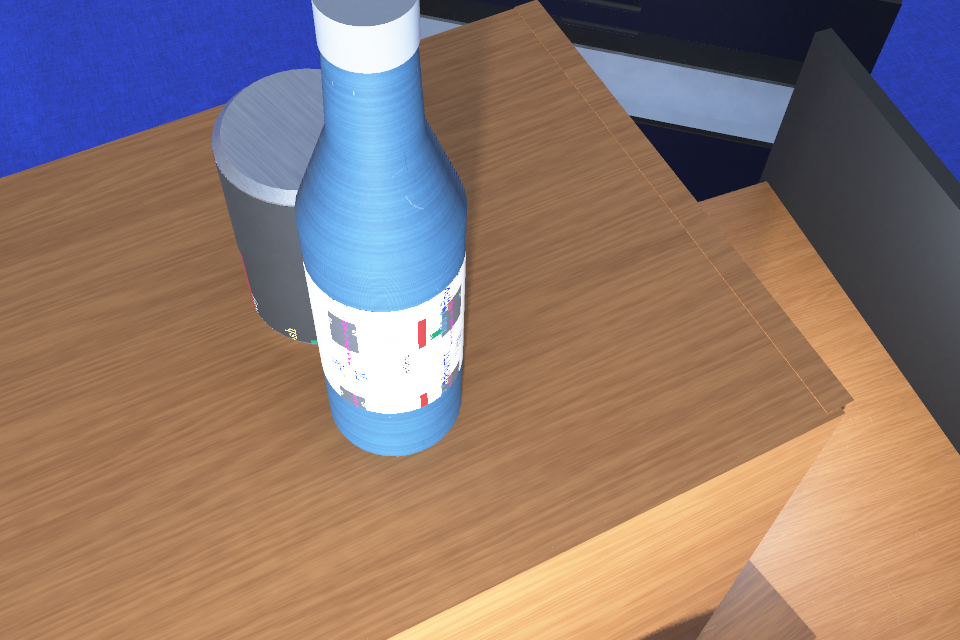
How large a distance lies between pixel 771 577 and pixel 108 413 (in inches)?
29.13

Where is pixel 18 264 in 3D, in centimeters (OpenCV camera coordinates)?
(-22.5, -2.7, 52.4)

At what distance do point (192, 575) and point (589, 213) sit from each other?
0.261 m

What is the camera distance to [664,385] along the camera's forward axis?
19.58 inches

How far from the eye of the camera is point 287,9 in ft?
8.035

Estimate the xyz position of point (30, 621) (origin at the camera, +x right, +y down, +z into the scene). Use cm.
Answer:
(-18.0, 12.0, 43.0)

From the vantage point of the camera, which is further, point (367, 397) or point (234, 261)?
point (234, 261)

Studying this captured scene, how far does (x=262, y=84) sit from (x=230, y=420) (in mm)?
149

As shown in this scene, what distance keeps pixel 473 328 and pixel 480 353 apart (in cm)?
1.4

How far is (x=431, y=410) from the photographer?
44.9cm

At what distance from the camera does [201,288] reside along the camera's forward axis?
20.46 inches

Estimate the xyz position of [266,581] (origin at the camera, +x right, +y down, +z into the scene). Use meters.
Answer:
(-0.088, 0.107, 0.441)

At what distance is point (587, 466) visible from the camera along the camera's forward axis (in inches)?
18.65

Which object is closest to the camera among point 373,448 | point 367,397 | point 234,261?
point 367,397

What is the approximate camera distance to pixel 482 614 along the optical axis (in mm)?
467

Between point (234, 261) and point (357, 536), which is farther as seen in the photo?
point (234, 261)

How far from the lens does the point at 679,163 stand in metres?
1.743

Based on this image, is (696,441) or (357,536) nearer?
(357,536)

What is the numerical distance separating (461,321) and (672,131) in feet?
4.385

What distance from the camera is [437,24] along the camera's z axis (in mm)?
1846

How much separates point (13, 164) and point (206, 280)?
1865mm

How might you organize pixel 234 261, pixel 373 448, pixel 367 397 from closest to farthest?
1. pixel 367 397
2. pixel 373 448
3. pixel 234 261

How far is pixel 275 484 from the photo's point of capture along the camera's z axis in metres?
0.465
